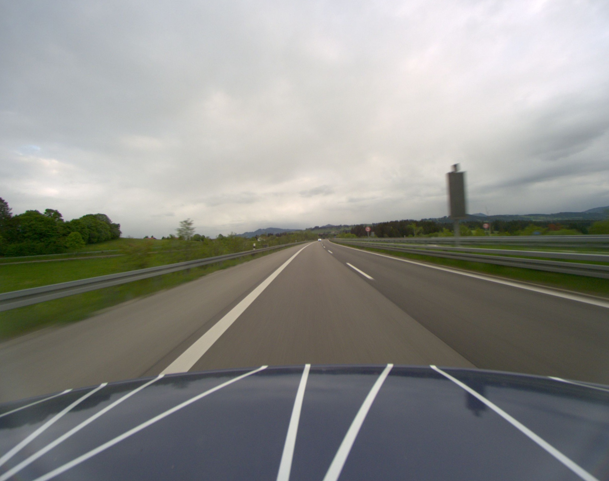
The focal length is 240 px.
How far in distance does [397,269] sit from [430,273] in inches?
64.5

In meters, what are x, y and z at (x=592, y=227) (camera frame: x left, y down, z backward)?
(-29.61, -1.33, -24.79)

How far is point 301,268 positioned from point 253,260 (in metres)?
7.91

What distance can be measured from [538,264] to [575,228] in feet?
121

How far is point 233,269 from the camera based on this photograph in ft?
48.1

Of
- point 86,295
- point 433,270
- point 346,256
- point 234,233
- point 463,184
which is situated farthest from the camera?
point 234,233

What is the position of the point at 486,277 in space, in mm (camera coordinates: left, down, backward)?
(-6671, 1363, -8891)

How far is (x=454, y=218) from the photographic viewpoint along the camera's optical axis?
44.9 feet

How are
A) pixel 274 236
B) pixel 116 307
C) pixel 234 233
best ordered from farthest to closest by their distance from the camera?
1. pixel 274 236
2. pixel 234 233
3. pixel 116 307

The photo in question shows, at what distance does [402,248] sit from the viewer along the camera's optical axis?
18.5m

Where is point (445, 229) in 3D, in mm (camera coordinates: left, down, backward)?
(-40000, -3104, -68887)

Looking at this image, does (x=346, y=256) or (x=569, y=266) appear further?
(x=346, y=256)

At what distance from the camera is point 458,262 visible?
444 inches

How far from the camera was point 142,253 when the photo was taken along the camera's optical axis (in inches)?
824

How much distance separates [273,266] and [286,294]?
815 centimetres

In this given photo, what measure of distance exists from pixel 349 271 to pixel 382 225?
27.3 metres

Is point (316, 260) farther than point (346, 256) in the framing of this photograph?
No

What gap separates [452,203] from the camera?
1369 centimetres

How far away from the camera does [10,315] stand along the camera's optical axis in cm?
435

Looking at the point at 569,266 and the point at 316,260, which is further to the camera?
the point at 316,260

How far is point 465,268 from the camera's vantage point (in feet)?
34.5

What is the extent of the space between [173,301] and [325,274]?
6.38 m

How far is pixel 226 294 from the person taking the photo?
769 centimetres
